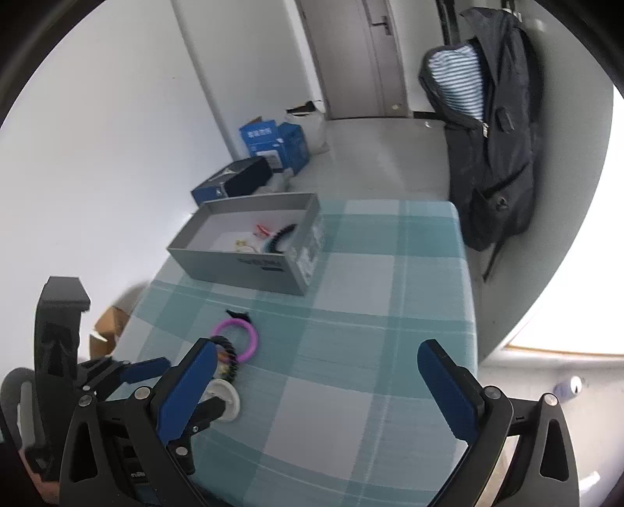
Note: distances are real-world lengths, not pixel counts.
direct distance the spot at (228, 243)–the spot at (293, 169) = 1166 mm.
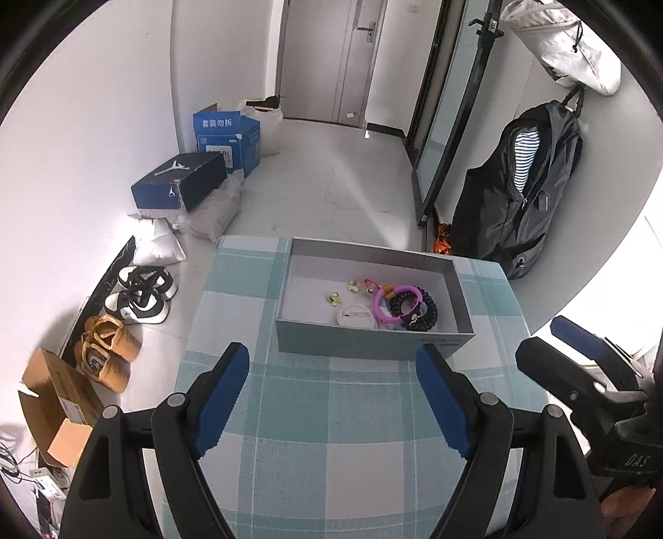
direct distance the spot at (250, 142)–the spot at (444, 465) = 1419 mm.
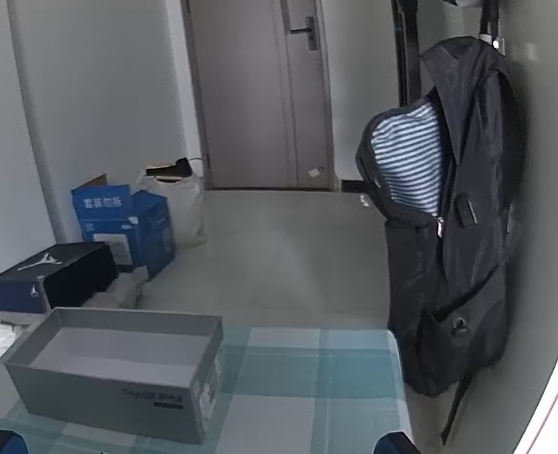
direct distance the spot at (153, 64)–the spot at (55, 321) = 2100 mm.
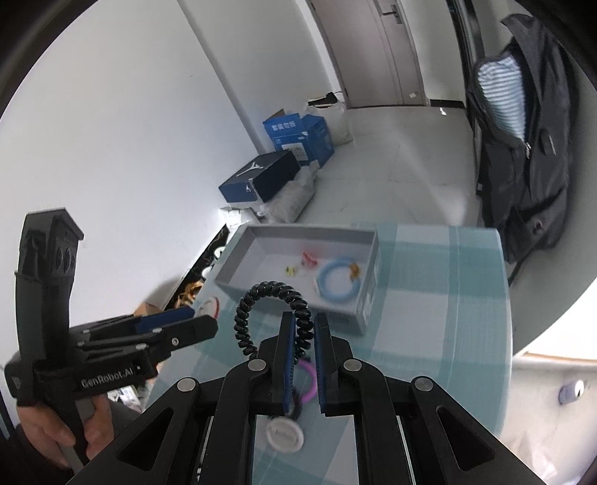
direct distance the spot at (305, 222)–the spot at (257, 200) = 243 mm.
